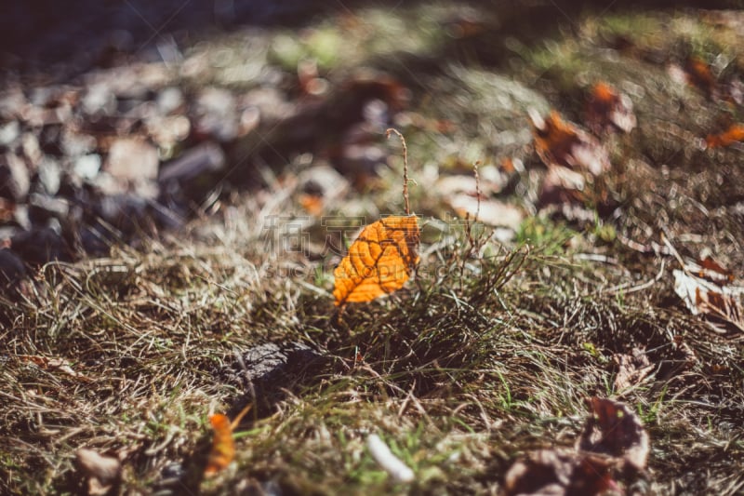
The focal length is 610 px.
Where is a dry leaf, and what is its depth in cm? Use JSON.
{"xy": [378, 261], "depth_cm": 32.5}
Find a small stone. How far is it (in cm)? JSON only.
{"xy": [132, 159], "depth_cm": 55.5}
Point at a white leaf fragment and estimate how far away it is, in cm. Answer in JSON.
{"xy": [389, 460], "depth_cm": 26.2}
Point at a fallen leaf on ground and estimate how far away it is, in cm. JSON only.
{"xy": [560, 475], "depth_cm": 26.1}
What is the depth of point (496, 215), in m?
0.448
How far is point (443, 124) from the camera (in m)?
0.580
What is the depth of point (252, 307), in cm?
37.4
